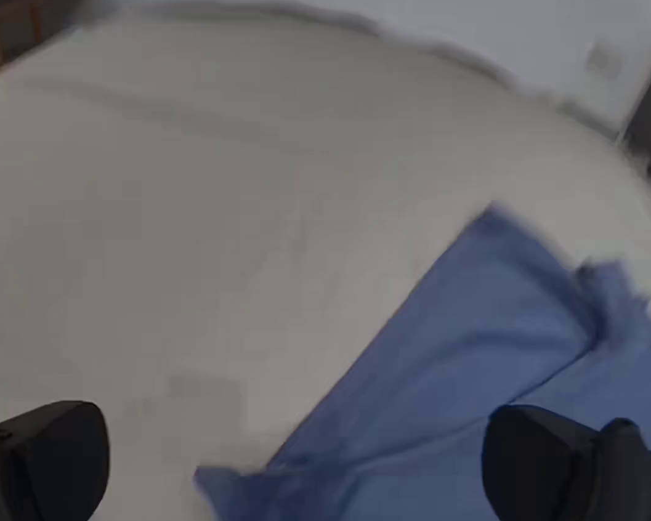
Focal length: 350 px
**Which is farther away in this picture, the spot at (215, 122) or the spot at (433, 484)?**
The spot at (215, 122)

**Please report the distance between the lens and the spot at (574, 138). Roughly is fine. Don't use digits.**
Eight hundred seventy-nine millimetres

**Can you see whether the spot at (140, 112) or the spot at (558, 177) is farther from the camera?**
The spot at (558, 177)

**Verify: the spot at (150, 311) has smaller depth from the camera than the spot at (450, 209).**
Yep

**Distance, the spot at (150, 311) to the spot at (450, 209)? Roughly is fine. Don't use digits.**
Three hundred seventy-four millimetres

**How much is the distance from the spot at (140, 112) to the spot at (574, 138)? Roughly is fine. Don't use digits.**
One thousand one hundred fifty-six millimetres

